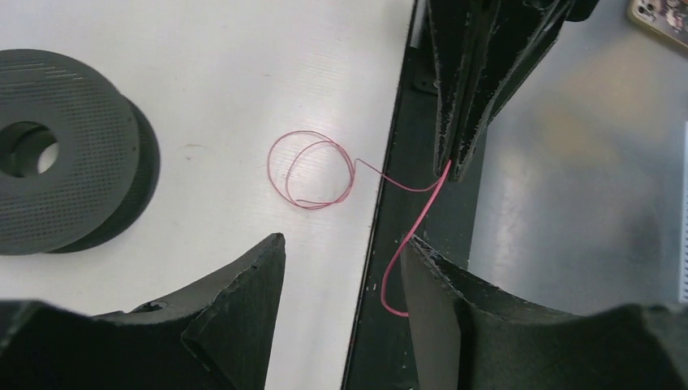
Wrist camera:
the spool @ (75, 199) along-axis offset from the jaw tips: 12.9 centimeters
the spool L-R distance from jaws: 26.0 centimeters to the left
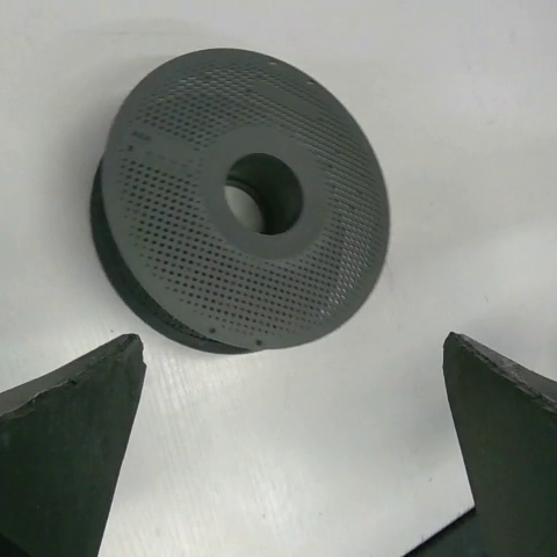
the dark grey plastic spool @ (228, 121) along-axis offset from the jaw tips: 19.9 centimeters
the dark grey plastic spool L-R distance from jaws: 4.6 centimeters to the left
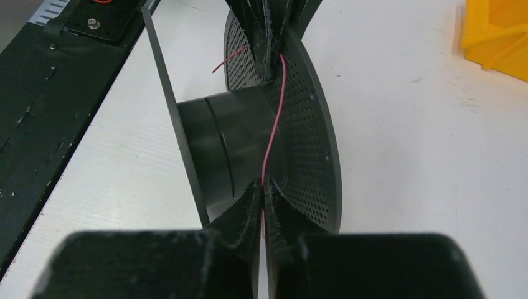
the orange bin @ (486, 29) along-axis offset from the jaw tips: 29.4 centimeters
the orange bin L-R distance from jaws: 31.7 centimeters to the right
